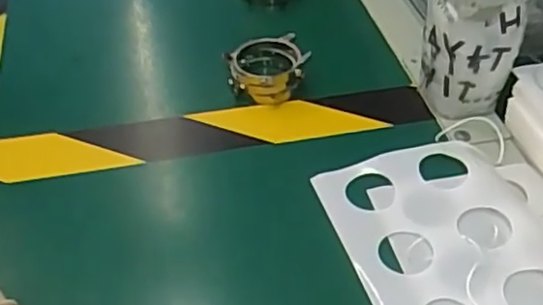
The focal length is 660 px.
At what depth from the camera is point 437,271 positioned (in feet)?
1.09

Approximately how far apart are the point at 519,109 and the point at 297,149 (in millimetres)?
142

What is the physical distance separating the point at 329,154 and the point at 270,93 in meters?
0.06

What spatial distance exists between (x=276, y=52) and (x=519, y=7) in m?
0.17

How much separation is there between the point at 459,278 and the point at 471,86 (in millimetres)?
136

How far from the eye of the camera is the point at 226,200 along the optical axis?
395 mm

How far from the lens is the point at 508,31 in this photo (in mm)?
370

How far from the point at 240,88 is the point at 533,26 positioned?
0.21 m

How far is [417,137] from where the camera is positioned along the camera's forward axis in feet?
1.35

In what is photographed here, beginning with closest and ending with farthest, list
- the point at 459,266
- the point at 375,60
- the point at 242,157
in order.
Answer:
the point at 459,266 → the point at 242,157 → the point at 375,60

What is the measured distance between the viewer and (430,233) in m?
0.35

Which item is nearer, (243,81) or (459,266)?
(459,266)

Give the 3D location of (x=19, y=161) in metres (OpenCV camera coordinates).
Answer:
(-0.148, 0.005, 0.394)

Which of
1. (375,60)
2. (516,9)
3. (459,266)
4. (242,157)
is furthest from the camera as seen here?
(375,60)

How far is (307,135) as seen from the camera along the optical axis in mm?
419

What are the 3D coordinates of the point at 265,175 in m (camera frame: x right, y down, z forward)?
(-0.003, 0.014, 0.394)

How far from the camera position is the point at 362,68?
2.010 feet

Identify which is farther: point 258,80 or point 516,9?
point 258,80

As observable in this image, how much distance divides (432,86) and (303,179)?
11.1cm

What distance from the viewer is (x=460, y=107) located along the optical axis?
1.377ft

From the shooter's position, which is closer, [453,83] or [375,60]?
[453,83]

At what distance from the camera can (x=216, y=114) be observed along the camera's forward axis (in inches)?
16.92

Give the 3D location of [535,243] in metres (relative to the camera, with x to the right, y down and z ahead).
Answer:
(0.140, 0.048, 0.341)
